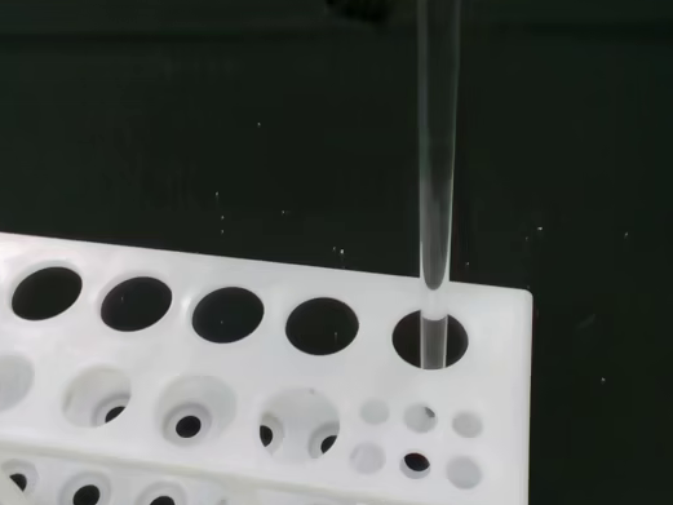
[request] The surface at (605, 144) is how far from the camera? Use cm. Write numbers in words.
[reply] forty centimetres
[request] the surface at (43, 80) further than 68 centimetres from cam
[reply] no
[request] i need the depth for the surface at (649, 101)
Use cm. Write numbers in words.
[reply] forty-one centimetres
